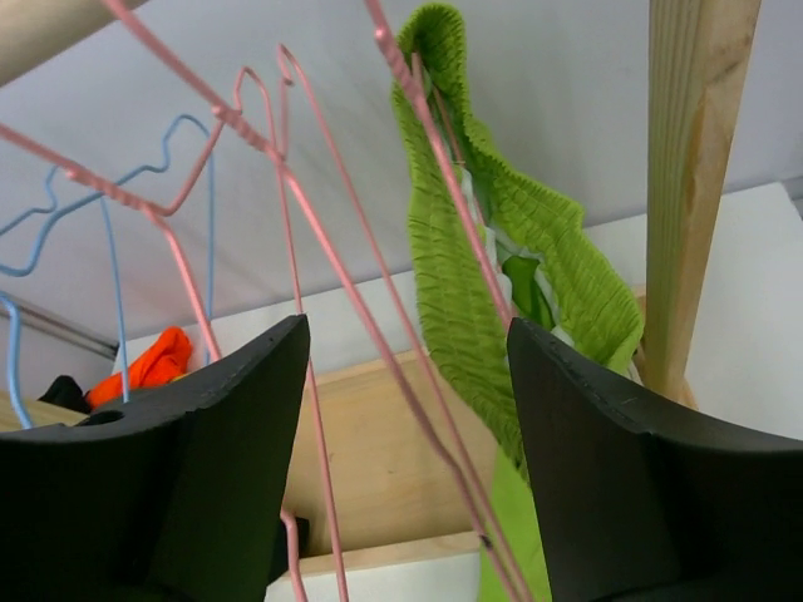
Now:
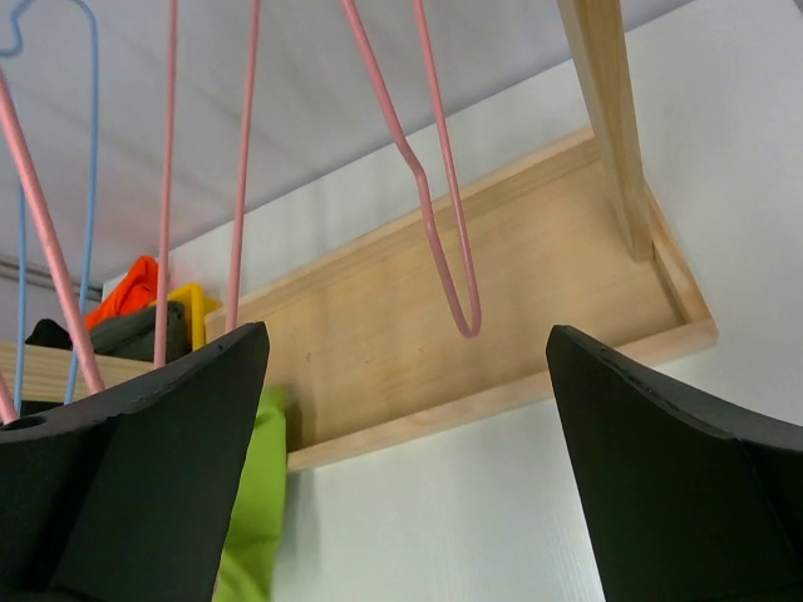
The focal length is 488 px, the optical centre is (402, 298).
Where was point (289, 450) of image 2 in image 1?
[300, 556]
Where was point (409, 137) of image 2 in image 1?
hidden
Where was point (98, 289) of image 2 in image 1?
[113, 346]
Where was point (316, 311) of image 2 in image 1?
[345, 412]
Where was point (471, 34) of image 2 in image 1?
hidden
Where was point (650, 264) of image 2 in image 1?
hidden
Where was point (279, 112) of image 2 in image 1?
[341, 225]
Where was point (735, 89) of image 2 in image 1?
[751, 275]
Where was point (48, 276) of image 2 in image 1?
[75, 331]
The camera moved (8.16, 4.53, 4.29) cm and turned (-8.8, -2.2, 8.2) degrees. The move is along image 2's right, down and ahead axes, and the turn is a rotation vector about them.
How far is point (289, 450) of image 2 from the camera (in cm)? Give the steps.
In image 1: (300, 556)
Lens distortion: small
Without the rotation = (300, 556) rotated by (8.8, 2.2, -8.2) degrees = (355, 475)
Shift in x = 355 - 289 = 66 px
Pixels from centre = 355 - 402 = -47 px
Depth = (focal length × move right - pixels from centre × move ahead) / shift = (488 × 8.16 - (-47) × 4.29) / 66 = (3982.08 - (-201.63)) / 66 = 4183.71 / 66 = 63.4 cm
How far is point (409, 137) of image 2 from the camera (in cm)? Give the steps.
In image 1: hidden, so can't triangulate
Depth by eye ≈ 70.9 cm
